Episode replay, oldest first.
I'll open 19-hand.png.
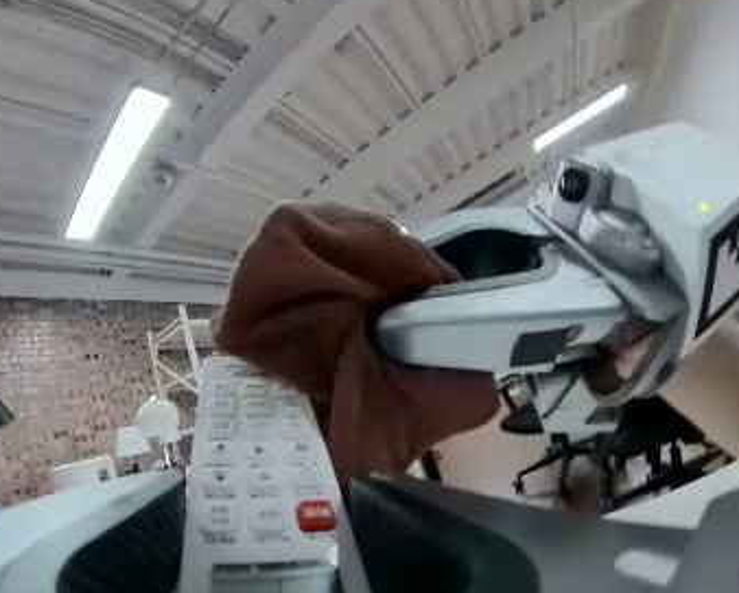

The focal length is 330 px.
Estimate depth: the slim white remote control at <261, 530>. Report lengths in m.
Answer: 0.07
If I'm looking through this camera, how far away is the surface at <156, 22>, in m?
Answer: 1.24
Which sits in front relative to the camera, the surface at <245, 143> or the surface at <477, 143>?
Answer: surface at <245, 143>
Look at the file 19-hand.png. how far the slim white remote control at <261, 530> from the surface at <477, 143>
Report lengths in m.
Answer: 4.56
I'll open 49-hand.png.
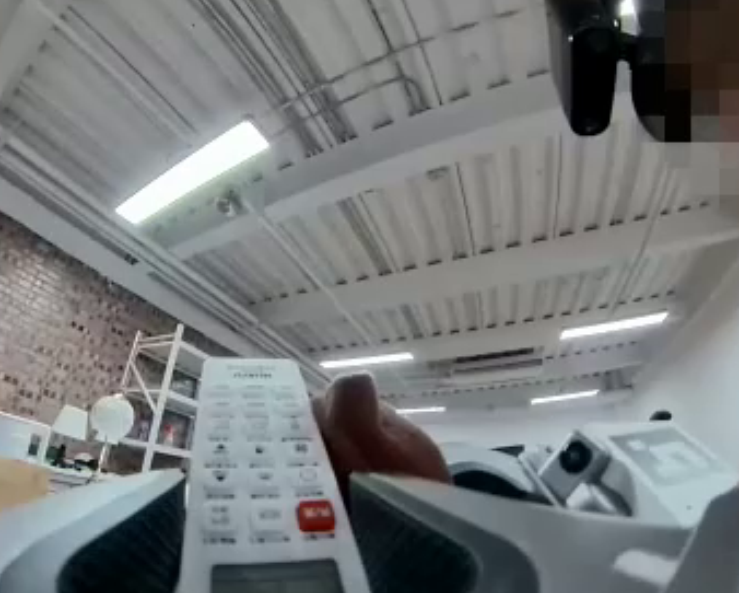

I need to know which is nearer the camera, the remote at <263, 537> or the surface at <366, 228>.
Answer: remote at <263, 537>
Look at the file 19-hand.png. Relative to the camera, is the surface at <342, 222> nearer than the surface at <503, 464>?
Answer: yep
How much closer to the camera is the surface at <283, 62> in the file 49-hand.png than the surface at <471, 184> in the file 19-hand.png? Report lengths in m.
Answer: 2.81
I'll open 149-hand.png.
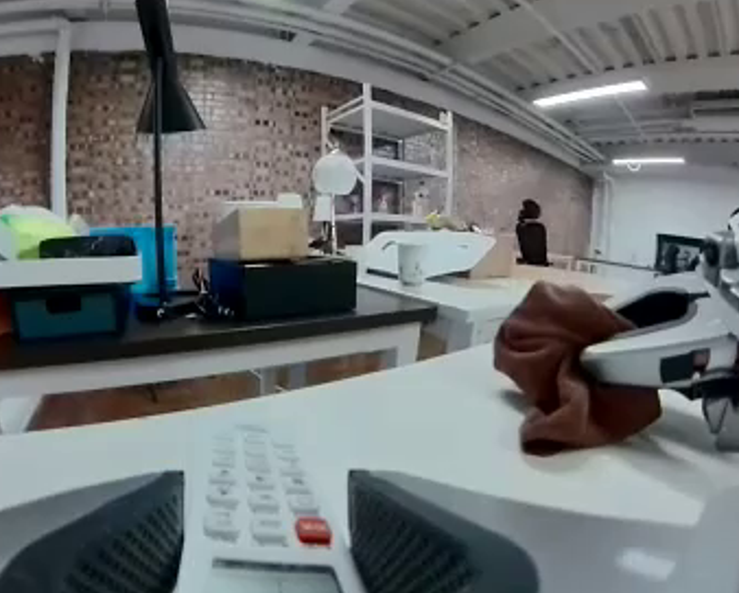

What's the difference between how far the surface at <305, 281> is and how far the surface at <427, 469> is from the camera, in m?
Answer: 0.32
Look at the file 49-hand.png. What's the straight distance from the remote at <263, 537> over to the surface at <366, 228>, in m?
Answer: 2.94
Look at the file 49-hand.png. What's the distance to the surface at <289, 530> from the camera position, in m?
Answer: 0.08
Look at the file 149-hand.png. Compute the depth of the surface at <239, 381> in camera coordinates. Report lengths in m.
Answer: 1.74
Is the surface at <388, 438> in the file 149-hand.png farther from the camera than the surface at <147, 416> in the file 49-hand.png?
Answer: nope
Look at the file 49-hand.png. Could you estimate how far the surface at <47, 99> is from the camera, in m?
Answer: 1.39
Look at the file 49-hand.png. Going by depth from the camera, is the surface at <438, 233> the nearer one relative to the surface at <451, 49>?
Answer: nope
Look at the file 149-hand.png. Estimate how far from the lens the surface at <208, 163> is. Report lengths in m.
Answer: 2.23
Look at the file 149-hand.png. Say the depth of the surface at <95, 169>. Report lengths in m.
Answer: 1.71
